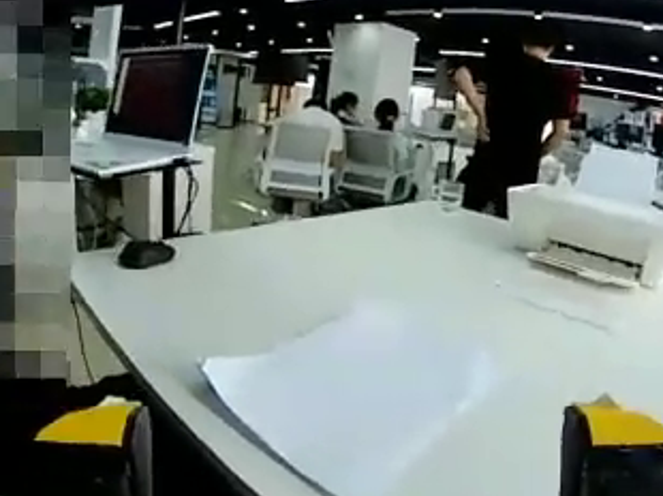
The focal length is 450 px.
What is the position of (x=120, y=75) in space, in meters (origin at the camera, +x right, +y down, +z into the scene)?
(-0.559, -0.438, 1.027)

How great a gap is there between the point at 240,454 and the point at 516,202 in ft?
2.814

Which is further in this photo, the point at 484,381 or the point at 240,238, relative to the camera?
the point at 240,238

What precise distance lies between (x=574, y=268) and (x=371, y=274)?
44.6 centimetres

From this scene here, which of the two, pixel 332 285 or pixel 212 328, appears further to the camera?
pixel 332 285

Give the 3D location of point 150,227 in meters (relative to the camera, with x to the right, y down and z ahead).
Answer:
(-1.025, -0.101, 2.414)

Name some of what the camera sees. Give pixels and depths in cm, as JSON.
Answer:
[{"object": "papers", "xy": [349, 398], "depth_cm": 43.6}]

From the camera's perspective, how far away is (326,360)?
50.0 cm

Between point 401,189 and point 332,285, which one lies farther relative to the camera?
point 401,189

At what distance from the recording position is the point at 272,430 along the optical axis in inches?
14.72

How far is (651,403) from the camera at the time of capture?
41.9 cm

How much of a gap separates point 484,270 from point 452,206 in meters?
0.613

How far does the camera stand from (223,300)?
2.044ft

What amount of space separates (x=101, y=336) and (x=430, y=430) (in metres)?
0.400

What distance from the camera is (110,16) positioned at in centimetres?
297.2

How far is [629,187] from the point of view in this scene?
1.012 metres

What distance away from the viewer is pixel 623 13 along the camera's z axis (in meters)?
3.813

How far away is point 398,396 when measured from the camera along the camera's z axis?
44.6 centimetres
